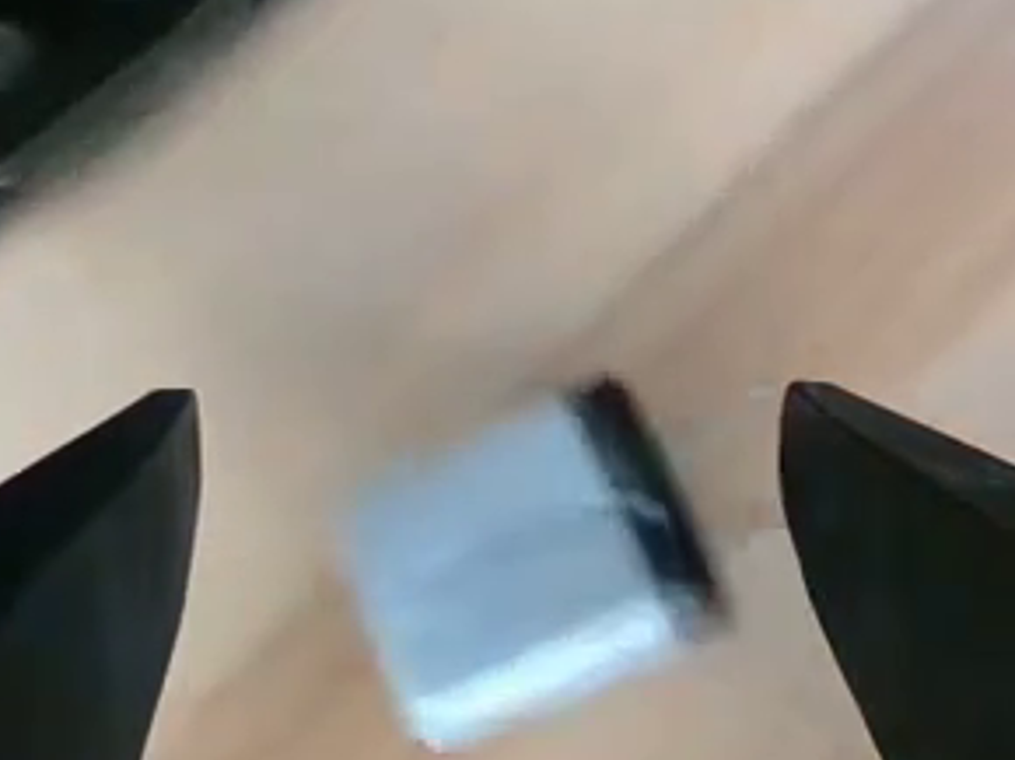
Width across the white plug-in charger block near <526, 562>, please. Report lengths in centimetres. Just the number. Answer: 3.5
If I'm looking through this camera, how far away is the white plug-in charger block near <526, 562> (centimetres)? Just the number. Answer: 11.5
